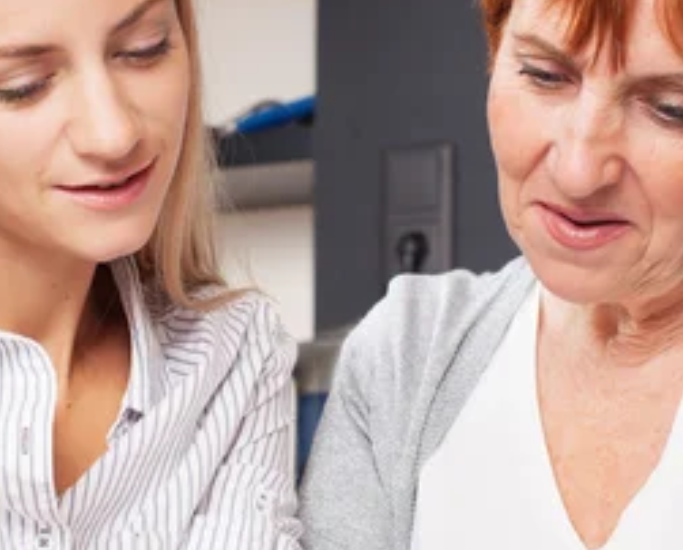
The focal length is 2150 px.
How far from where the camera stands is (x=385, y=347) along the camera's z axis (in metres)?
1.49

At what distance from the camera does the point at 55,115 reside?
129cm

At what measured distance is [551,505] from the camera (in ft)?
4.53

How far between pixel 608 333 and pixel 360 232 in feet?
5.25

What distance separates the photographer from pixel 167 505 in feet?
4.43

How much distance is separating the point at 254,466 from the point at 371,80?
1.74 metres

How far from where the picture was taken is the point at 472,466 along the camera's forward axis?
1421mm

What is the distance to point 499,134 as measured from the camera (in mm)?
1360

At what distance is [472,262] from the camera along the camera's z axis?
298 centimetres

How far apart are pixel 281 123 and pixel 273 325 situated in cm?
177

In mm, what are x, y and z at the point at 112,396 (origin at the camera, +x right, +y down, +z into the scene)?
(-149, 79, 1408)

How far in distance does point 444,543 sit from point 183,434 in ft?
0.61

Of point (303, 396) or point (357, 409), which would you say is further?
point (303, 396)

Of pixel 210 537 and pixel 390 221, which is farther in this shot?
pixel 390 221

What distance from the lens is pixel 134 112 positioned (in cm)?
131

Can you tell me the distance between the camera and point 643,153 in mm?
1334

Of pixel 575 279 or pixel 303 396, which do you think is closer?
pixel 575 279

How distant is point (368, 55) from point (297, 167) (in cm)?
26

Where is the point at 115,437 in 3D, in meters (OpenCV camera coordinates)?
(-0.14, 0.10, 1.34)

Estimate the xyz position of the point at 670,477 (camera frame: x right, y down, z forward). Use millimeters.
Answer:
(207, 128, 1348)

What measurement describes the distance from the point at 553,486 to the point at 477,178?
5.26 ft
